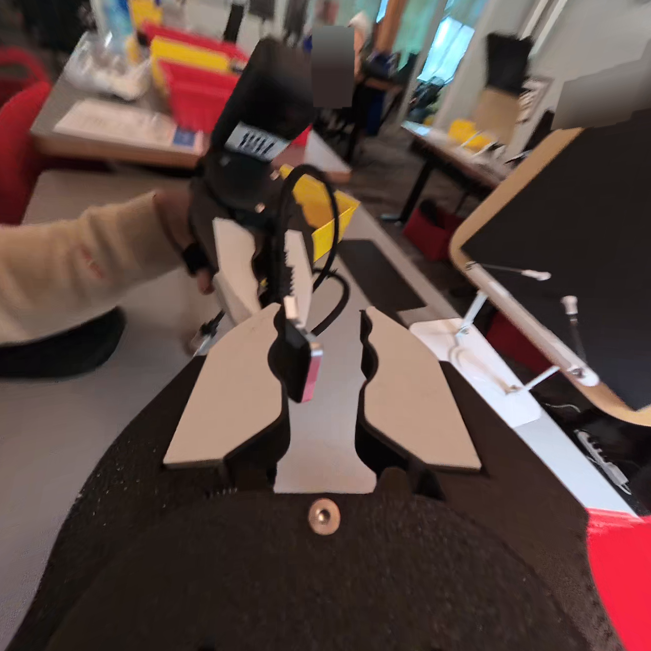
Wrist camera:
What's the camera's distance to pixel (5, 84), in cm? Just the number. 73.4
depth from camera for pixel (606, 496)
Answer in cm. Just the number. 39.8
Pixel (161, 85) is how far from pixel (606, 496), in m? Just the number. 1.453
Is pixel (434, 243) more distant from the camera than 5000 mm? No.
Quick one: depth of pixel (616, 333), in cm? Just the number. 30.1
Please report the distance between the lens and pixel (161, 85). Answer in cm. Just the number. 86.8
